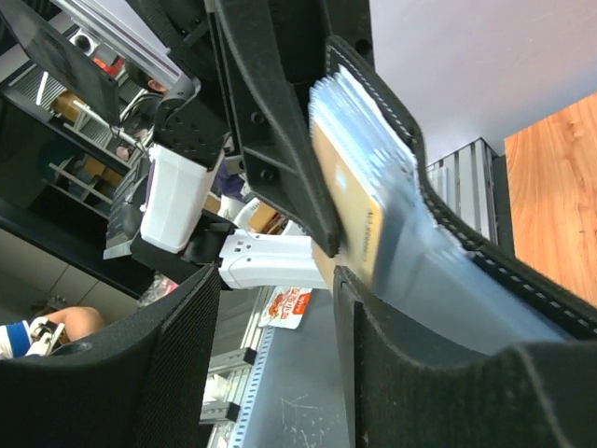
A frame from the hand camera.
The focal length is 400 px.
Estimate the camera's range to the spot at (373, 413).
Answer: About 7.7 centimeters.
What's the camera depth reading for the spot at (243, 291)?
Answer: About 106.3 centimeters.
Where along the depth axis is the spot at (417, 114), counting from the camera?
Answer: About 64.7 centimeters.
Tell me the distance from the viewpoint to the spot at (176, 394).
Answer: About 9.2 centimeters.
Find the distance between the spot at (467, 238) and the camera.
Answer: About 9.7 centimeters.
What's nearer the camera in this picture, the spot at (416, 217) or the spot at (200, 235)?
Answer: The spot at (416, 217).
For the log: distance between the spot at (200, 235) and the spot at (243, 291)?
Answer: About 57.8 centimeters.
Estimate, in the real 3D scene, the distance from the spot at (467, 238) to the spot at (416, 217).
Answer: About 1.7 centimeters.
